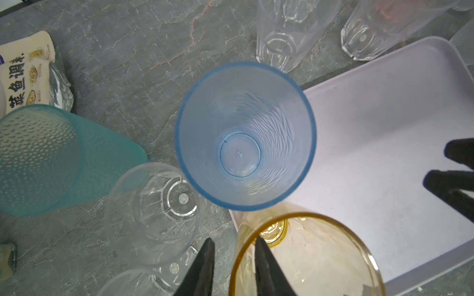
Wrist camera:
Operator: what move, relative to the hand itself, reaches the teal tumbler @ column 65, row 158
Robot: Left: 13.6 cm; up: 2.2 cm; forward: 5.3 cm
